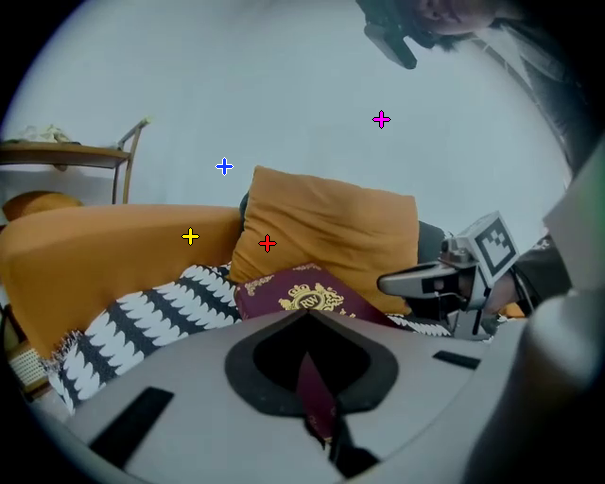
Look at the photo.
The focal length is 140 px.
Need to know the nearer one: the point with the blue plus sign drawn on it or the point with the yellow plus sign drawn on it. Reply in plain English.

Looks like the point with the yellow plus sign drawn on it.

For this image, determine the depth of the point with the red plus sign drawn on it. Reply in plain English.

Roughly 295 millimeters from the viewpoint.

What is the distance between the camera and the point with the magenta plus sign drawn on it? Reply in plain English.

About 462 millimeters from the camera.

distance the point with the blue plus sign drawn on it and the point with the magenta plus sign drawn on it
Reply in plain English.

The distance is about 751 millimeters.

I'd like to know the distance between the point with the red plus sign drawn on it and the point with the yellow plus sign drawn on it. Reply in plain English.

roughly 160 millimeters

